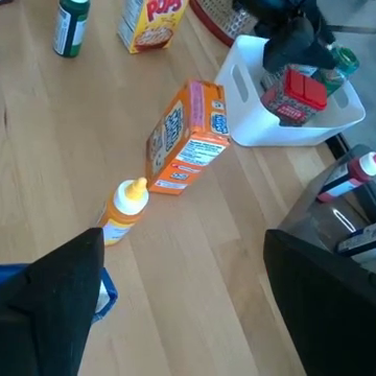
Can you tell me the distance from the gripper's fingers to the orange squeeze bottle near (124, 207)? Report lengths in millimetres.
The fingertips are 175 millimetres from the orange squeeze bottle near (124, 207).
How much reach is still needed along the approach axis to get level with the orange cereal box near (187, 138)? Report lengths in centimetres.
I'd say 21.1 centimetres.
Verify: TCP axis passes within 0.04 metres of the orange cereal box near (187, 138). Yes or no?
Yes
